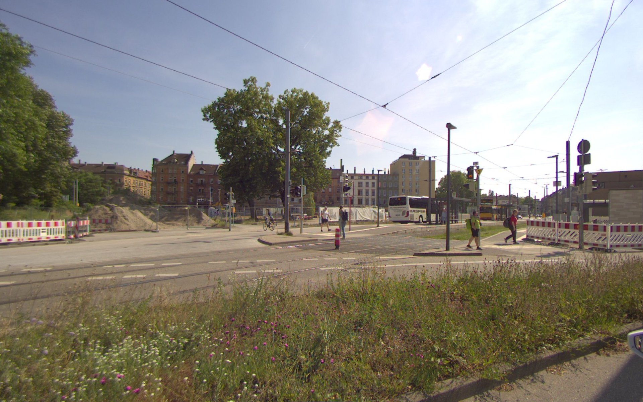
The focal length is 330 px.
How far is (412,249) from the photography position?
12628 mm

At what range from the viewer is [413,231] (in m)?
22.5

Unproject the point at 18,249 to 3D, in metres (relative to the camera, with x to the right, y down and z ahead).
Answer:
(-11.63, 1.69, 12.55)

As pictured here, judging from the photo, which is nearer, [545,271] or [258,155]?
[545,271]

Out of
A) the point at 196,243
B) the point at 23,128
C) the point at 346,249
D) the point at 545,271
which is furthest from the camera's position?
the point at 23,128

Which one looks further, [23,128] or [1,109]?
[23,128]

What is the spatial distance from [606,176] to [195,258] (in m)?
61.6

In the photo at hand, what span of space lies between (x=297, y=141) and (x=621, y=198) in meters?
43.3

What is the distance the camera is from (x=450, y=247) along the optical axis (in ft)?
40.6

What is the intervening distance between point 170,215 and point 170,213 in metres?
0.54

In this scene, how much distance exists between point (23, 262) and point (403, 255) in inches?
432

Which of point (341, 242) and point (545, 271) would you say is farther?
point (341, 242)

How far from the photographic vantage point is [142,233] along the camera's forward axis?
2104cm

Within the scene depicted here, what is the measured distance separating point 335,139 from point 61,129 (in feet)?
125

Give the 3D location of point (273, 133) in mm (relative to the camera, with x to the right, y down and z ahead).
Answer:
(-7476, -9902, 48535)

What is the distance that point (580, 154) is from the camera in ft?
47.1

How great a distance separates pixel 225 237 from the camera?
17798 mm

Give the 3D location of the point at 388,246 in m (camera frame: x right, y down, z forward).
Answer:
(2.67, 1.69, 13.62)

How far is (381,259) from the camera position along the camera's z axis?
1008 cm

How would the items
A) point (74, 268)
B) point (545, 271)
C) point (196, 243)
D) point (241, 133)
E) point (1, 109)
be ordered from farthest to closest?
point (241, 133) > point (1, 109) > point (196, 243) > point (74, 268) > point (545, 271)

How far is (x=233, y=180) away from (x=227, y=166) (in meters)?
3.02

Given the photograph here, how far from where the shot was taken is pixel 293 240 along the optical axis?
1596 centimetres

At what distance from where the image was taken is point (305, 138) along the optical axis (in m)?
51.2
